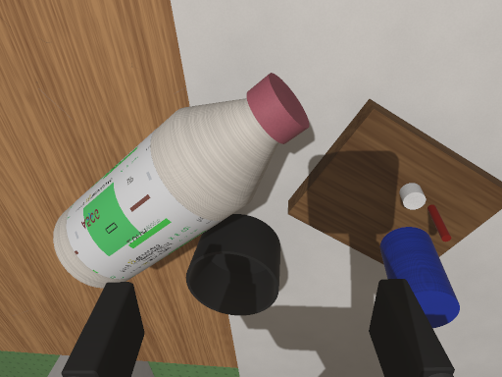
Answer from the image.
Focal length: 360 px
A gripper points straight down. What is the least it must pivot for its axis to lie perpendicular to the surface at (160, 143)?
Roughly 59 deg.
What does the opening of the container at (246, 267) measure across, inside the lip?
Roughly 5.6 cm.
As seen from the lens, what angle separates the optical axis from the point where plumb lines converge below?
Roughly 35 deg.
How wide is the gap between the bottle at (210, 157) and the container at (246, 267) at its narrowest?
Roughly 1.2 cm.
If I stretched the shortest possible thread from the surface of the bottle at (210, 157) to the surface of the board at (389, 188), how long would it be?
Roughly 2.8 cm.
